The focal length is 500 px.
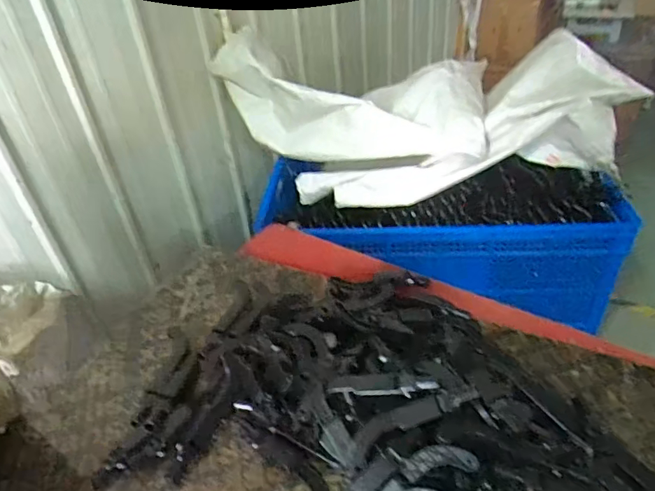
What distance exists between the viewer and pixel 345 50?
192.3 centimetres

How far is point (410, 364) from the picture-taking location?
2.270ft

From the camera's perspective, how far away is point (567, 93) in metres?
1.144

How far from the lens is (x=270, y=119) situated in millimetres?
1401

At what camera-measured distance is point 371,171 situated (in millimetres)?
1310

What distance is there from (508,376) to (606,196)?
0.718 m

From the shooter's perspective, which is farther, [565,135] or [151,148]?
[151,148]

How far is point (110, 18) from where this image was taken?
3.876 feet

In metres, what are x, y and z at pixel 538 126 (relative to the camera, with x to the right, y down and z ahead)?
(0.507, -0.287, 1.192)

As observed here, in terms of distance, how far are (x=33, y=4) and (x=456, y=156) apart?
3.270 ft

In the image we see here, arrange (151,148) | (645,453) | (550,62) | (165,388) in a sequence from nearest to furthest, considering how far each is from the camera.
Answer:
(645,453) → (165,388) → (550,62) → (151,148)

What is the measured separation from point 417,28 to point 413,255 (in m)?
1.292

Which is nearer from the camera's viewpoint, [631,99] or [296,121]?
[631,99]

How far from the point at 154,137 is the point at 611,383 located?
122.7cm

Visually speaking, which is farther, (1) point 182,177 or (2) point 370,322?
(1) point 182,177

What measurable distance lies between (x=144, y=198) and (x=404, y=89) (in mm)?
789

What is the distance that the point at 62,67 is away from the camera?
113.7 cm

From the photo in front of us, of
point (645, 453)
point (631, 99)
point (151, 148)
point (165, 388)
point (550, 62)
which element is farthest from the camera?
point (151, 148)

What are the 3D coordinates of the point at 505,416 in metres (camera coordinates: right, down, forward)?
(0.223, 0.214, 0.619)

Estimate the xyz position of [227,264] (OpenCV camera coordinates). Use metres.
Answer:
(-0.203, 0.040, 1.006)

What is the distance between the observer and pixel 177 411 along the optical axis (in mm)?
712

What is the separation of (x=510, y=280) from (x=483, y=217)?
0.622 ft

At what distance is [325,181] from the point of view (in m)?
1.382
